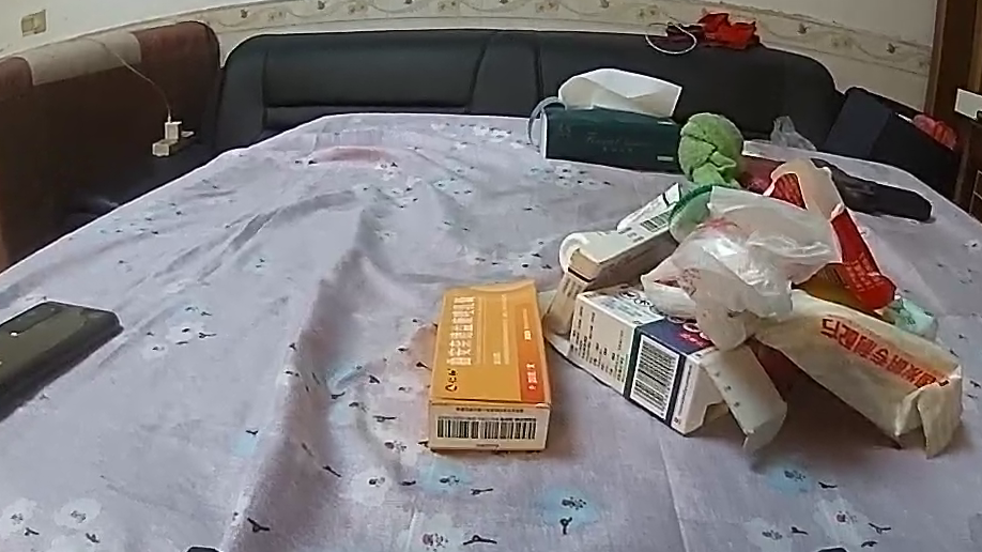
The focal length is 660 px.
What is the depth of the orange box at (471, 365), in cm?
26.7
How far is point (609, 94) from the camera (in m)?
0.677
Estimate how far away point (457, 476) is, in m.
0.243
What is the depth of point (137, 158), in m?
1.611
